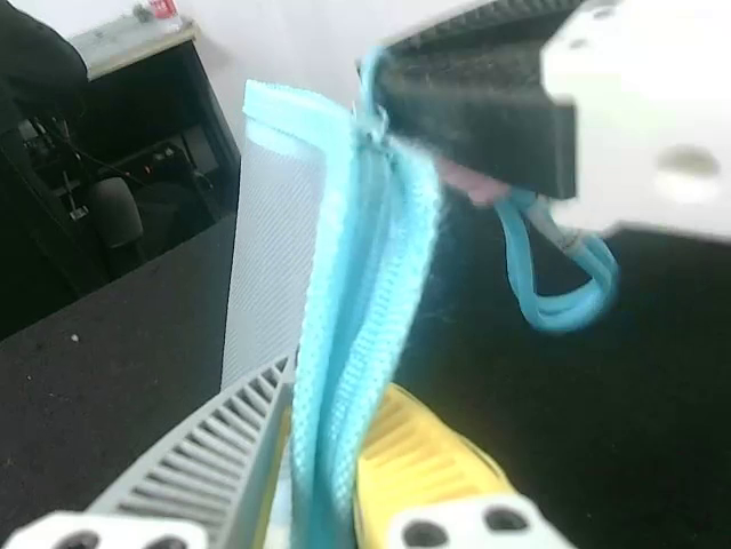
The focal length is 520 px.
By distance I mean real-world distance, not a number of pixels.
<question>Measure the spot at pixel (554, 438) to the spot at pixel (709, 255), straight line.</question>
<answer>6.5 inches</answer>
<question>How much farther from the viewer is the spot at pixel (554, 438) than the spot at pixel (378, 297)?</question>
<answer>6.8 inches</answer>
<question>Can you tell if the spot at pixel (709, 255) is more than 18 inches away from the camera?</question>
<answer>nope</answer>
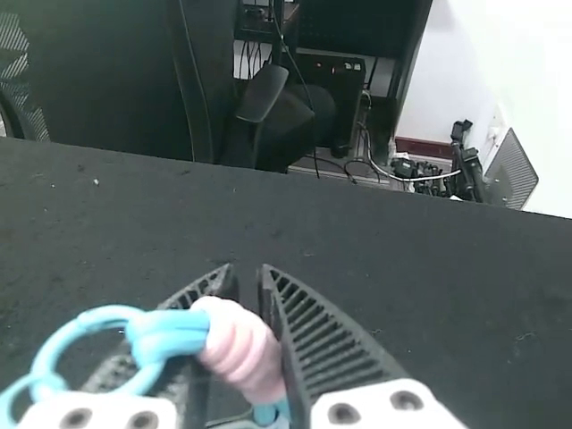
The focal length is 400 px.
<question>Measure the spot at pixel (453, 257) to the spot at pixel (245, 354), straight line.</question>
<answer>9.2 inches</answer>
<question>Can you tell if the spot at pixel (30, 352) is more than 20 inches away from the camera?</question>
<answer>nope</answer>
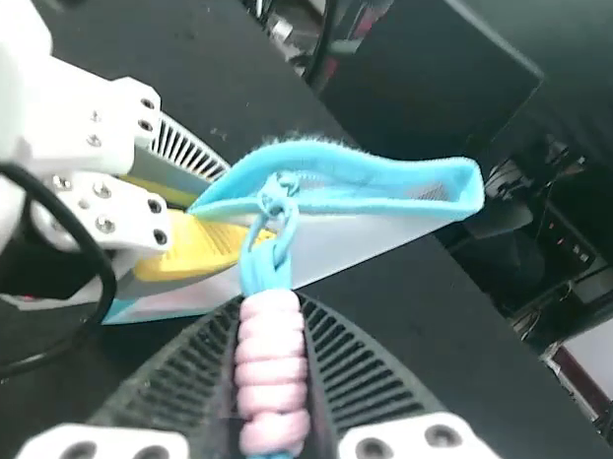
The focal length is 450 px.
<question>Measure the spot at pixel (472, 390) to the spot at pixel (301, 131), straight line.</question>
<answer>12.5 inches</answer>
<question>Can you tell if the spot at pixel (301, 131) is more than 35 inches away from the camera?</question>
<answer>nope</answer>
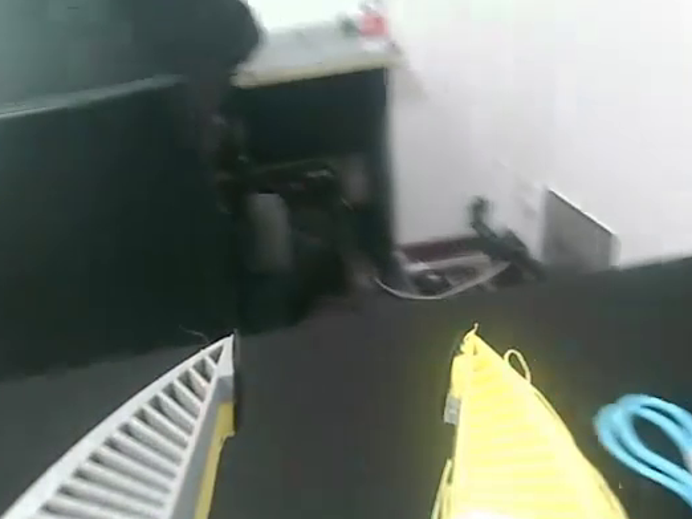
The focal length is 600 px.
<question>Measure the spot at pixel (391, 513) to the spot at pixel (283, 497), straight line.</question>
<answer>2.6 inches</answer>
<question>Can you tell if the spot at pixel (5, 489) is more than 12 inches away from the camera?</question>
<answer>yep</answer>
